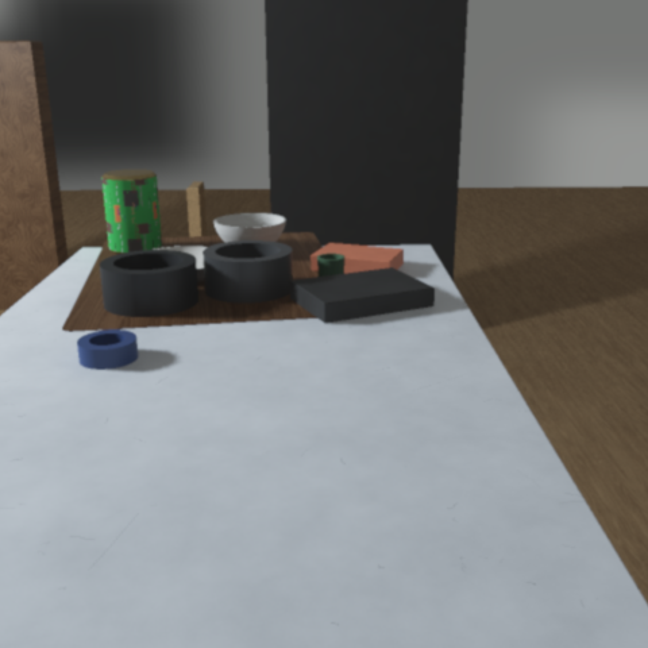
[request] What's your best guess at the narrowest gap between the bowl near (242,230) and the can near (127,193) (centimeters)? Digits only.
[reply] 8.3
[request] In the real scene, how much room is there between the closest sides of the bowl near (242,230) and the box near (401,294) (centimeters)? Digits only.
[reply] 17.5
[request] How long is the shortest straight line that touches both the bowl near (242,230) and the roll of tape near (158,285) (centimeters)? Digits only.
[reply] 14.2
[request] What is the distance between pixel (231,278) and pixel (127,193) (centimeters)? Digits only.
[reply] 27.7
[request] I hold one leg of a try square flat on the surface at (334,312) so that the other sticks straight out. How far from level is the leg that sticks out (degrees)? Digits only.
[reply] 0
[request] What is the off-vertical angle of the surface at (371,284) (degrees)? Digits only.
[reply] 90
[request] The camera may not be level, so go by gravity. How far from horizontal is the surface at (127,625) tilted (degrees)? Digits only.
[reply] 0
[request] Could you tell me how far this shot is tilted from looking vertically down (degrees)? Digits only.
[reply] 71
